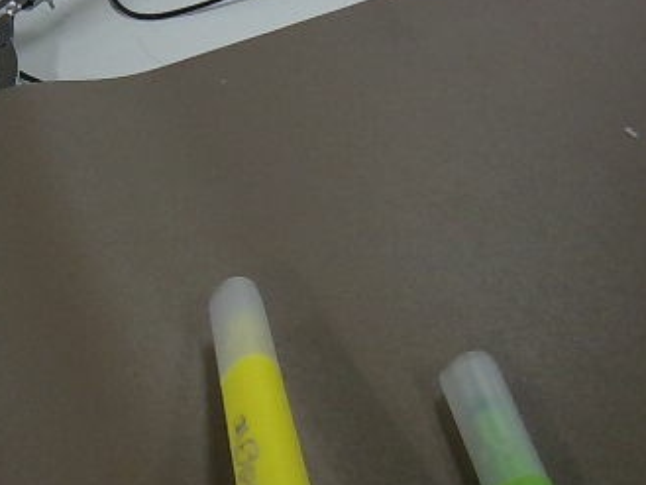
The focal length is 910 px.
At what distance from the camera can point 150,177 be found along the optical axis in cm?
30.6

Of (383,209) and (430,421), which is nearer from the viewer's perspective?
(430,421)

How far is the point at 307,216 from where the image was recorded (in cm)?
29.0

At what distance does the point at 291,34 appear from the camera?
35.4cm

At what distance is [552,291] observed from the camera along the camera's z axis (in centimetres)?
26.7

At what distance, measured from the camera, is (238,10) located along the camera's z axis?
0.549 meters

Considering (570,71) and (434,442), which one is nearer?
(434,442)

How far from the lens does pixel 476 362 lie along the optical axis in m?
0.245

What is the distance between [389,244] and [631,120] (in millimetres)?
96

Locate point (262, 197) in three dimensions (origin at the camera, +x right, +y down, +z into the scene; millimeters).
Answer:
(-20, -15, 297)

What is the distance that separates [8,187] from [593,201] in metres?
0.192

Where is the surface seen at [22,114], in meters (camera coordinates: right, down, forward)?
(-0.110, -0.047, 0.328)

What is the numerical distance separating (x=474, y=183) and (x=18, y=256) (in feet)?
0.485

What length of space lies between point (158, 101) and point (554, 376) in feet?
0.565

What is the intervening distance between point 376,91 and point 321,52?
3.2 cm

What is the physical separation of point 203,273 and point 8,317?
0.060 meters

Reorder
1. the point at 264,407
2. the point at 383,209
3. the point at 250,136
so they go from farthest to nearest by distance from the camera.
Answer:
the point at 250,136, the point at 383,209, the point at 264,407

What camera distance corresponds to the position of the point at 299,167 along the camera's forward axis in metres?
0.305

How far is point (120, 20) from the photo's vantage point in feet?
1.806

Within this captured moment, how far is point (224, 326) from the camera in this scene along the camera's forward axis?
24.4 centimetres

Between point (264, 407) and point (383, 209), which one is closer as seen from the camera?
point (264, 407)

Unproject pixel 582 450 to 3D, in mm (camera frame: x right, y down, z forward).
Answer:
(65, 52, 234)

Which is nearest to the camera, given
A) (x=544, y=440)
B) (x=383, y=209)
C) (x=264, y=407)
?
(x=264, y=407)
